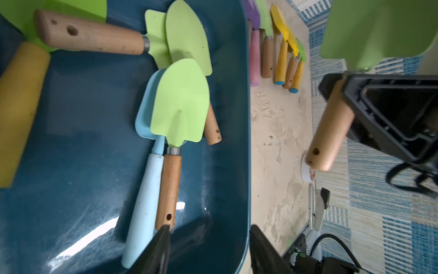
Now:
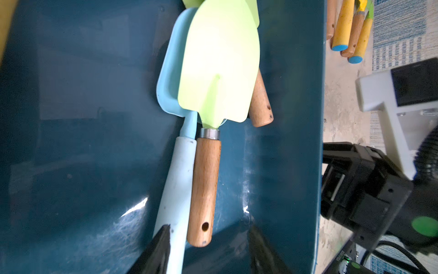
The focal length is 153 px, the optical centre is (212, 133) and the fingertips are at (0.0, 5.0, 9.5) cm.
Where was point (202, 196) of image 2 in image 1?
[167, 195]
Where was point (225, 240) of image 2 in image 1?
[187, 232]
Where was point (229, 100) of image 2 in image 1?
[188, 126]
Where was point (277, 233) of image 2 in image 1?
[226, 223]
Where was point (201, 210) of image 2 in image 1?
[166, 205]
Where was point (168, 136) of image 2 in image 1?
[142, 153]
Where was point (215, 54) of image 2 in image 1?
[176, 98]
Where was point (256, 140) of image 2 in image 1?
[210, 155]
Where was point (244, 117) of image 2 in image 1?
[200, 138]
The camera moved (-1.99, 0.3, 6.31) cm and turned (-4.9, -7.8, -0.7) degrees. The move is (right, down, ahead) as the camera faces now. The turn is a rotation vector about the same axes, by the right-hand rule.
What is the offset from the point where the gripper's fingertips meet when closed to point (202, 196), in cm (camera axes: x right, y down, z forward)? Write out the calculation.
Same point in image 1: (167, 195)
Lens distortion: small
With the camera's turn undone = (167, 195) rotated by (4.9, 7.8, 0.7) degrees = (189, 178)
Parallax in y = 178 − 196 = -18 px
Pixels from centre = 178 − 133 = 45 px
Depth = (focal length × move down − pixels from centre × move ahead) ÷ parallax = (153 × 0.3 − 45 × 6.31) ÷ (-18) = (45.9 − 283.95) ÷ (-18) = -238.05 ÷ (-18) = 13.2 cm
Right of the camera ≈ -0.8 cm
Down from the camera ≈ 5.2 cm
From the fingertips = (right, down, depth) − fingertips = (-0.8, 5.2, 13.2) − (0.0, 5.0, 9.5) = (-0.8, 0.2, 3.7) cm
Is that point where the fingertips would close? no
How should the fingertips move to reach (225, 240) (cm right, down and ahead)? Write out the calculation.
Same point in image 1: (187, 232)
Lens distortion: small
With the camera's turn undone = (187, 232) rotated by (4.9, 7.8, 0.7) degrees = (208, 213)
Parallax in y = 213 − 240 = -27 px
Pixels from centre = 213 − 133 = 80 px
Depth = (focal length × move down − pixels from centre × move ahead) ÷ parallax = (153 × 0.3 − 80 × 6.31) ÷ (-27) = (45.9 − 504.8) ÷ (-27) = -458.9 ÷ (-27) = 17.0 cm
Right of the camera ≈ 1.5 cm
Down from the camera ≈ 11.2 cm
From the fingertips = (right, down, depth) − fingertips = (1.5, 11.2, 17.0) − (0.0, 5.0, 9.5) = (1.5, 6.2, 7.5) cm
Is that point where the fingertips would close? no
